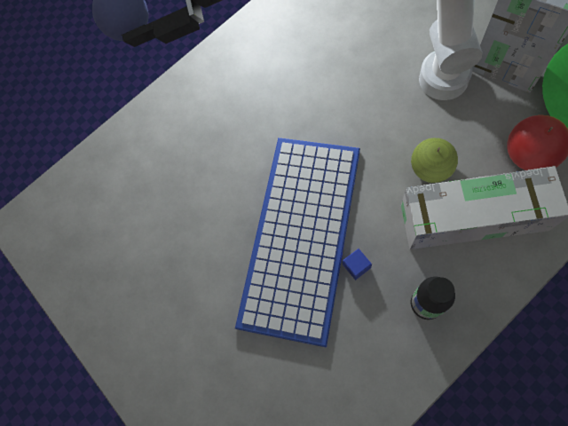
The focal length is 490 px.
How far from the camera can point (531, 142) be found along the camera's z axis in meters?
0.656

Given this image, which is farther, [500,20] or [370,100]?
[370,100]

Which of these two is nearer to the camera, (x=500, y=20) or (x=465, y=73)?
(x=500, y=20)

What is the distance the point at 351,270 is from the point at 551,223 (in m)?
0.272

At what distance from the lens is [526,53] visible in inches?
27.06

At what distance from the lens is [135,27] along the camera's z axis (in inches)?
21.20

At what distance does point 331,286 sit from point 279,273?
7.7cm

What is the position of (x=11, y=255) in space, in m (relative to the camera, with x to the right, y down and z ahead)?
(-0.433, 0.067, 0.773)

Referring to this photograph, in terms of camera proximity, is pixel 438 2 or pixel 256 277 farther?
pixel 256 277

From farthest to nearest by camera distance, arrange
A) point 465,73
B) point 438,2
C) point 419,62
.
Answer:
point 419,62, point 465,73, point 438,2

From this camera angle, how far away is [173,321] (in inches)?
27.81

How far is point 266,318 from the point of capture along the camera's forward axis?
26.55 inches

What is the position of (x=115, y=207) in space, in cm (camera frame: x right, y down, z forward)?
(-27.0, -0.9, 77.8)

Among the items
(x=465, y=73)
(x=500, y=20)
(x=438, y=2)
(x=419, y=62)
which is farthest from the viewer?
(x=419, y=62)

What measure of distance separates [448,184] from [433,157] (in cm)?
5.0

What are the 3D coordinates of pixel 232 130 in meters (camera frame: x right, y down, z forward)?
(-0.084, -0.135, 0.796)

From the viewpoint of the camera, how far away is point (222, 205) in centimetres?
75.6

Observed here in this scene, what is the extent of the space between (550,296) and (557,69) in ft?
2.560

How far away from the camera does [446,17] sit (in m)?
0.613

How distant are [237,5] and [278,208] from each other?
128.3 cm

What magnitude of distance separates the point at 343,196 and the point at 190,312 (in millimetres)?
282

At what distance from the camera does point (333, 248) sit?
27.36 inches

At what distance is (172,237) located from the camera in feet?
2.457
